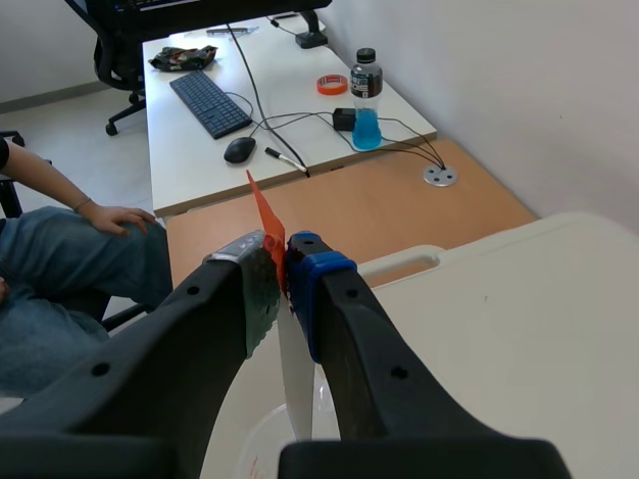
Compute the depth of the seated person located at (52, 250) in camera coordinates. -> 100.8 centimeters
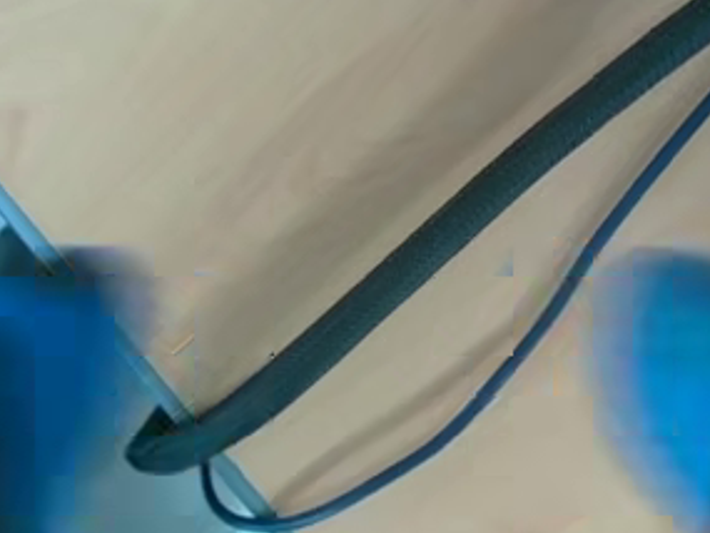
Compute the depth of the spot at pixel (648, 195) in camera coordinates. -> 35.4 centimeters
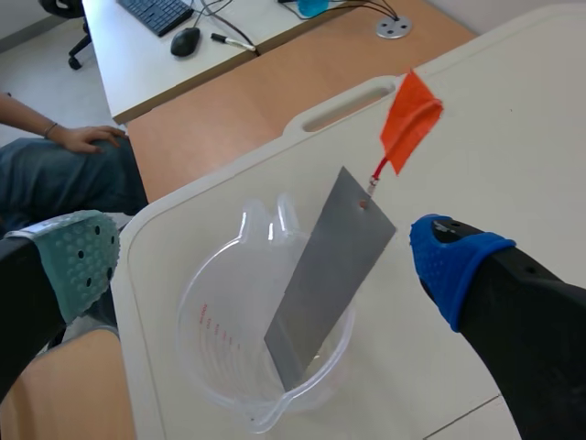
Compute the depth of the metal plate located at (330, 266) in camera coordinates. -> 17.0 centimeters
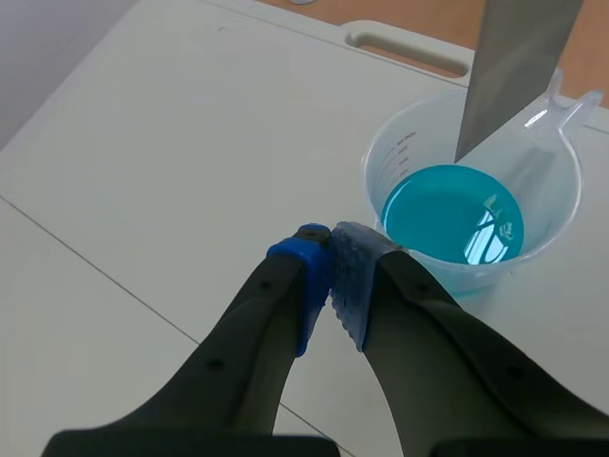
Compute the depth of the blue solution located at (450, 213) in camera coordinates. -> 26.0 centimeters
